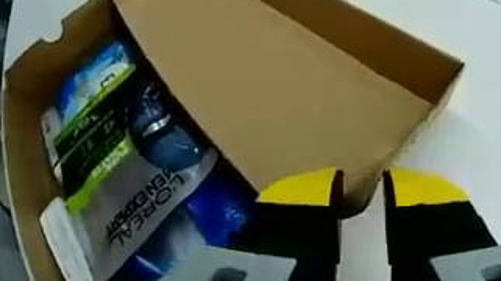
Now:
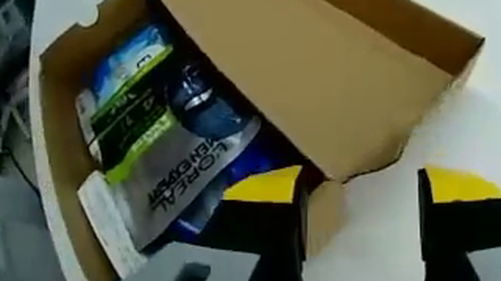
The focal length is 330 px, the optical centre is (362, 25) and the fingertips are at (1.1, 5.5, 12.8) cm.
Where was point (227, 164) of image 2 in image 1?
[183, 199]
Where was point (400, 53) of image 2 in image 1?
[373, 79]
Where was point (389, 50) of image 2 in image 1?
[362, 75]
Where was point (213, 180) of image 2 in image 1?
[170, 215]
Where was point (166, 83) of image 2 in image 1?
[126, 105]
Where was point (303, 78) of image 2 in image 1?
[265, 105]
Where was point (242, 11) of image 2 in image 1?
[206, 29]
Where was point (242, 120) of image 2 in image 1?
[199, 151]
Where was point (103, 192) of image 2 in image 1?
[64, 221]
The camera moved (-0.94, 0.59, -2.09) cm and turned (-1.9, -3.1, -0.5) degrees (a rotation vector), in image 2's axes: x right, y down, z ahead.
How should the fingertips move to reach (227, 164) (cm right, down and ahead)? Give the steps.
In image 1: (183, 199)
Lens distortion: too large to triangulate
Depth by eye ≈ 16.7 cm
Right of the camera ≈ -7.8 cm
Down from the camera ≈ 8.0 cm
Offset = (right, down, depth) − fingertips = (-7.8, 8.0, 16.7) − (1.1, 5.5, 12.8) = (-8.9, 2.5, 3.9) cm
Between the fingers? no
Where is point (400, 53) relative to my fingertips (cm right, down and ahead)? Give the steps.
In image 1: (373, 79)
Lens distortion: too large to triangulate
Depth by eye ≈ 27.9 cm
Right of the camera = (x − centre x) × depth / focal length = (400 − 362) × 27.9 / 330 = 3.2 cm
Down from the camera = (y − centre y) × depth / focal length = (53 − 25) × 27.9 / 330 = 2.4 cm
Offset = (right, down, depth) − fingertips = (3.2, 2.4, 27.9) − (1.1, 5.5, 12.8) = (2.1, -3.1, 15.1) cm
Between the fingers? no
